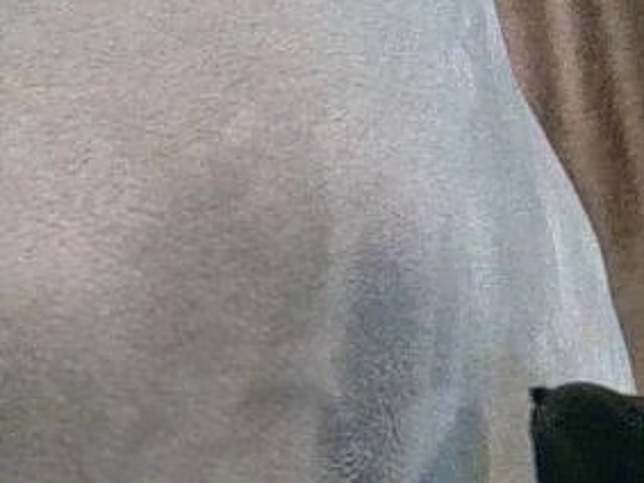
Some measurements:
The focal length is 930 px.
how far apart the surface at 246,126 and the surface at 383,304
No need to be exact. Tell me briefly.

I'd say 1 inch.

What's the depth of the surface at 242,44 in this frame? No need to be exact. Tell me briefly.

I'd say 4 inches.

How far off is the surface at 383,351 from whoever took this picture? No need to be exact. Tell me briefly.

I'd estimate 4 inches.

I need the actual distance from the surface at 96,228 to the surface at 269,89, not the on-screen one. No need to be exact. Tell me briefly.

I get 1 inch.

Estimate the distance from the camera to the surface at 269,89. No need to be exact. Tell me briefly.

I'd estimate 4 inches.

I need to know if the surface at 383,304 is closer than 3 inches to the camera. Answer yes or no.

No.

